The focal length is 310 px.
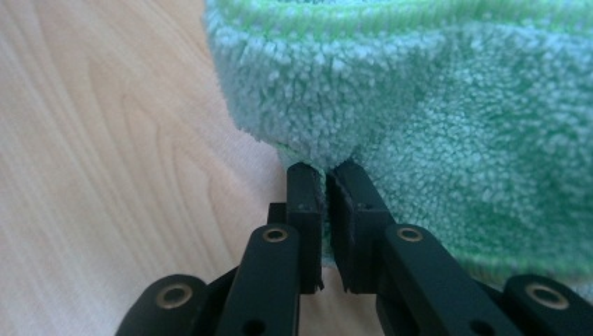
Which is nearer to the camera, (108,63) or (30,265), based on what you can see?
(30,265)

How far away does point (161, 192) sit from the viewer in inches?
4.77

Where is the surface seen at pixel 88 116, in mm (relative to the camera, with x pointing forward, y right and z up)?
(138, -95, 23)

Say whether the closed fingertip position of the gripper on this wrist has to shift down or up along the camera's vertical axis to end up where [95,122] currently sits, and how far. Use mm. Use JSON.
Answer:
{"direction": "up", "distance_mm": 27}

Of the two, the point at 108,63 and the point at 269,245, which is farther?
the point at 108,63

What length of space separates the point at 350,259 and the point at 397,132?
42 mm

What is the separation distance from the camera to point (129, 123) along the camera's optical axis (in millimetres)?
135

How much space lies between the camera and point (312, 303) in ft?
0.33

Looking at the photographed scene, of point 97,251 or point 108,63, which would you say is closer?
point 97,251

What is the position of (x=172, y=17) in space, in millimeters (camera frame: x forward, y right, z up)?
(157, -64, 78)

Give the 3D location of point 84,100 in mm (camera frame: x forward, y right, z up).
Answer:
(142, -99, 32)

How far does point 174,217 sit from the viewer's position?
4.59 inches

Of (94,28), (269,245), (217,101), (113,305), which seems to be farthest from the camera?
(94,28)

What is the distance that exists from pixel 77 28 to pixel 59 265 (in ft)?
0.40

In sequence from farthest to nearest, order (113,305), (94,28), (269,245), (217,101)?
1. (94,28)
2. (217,101)
3. (113,305)
4. (269,245)

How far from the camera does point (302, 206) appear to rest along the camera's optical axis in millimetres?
75

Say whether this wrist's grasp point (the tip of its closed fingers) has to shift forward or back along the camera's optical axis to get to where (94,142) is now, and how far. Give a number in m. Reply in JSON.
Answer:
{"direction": "forward", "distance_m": 0.020}

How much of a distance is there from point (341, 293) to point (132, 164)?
9.8cm

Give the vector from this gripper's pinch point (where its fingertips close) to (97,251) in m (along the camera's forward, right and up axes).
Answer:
(0.002, -0.084, -0.025)

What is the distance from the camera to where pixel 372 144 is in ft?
0.31

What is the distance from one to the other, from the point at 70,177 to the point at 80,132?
2.1 centimetres

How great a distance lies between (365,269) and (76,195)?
11.9 cm

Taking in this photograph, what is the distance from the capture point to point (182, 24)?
0.508 ft

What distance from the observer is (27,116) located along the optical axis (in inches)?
5.55

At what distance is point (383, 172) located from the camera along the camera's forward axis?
95mm

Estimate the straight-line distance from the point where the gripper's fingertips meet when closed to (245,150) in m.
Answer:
0.04

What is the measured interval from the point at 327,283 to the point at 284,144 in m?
0.05
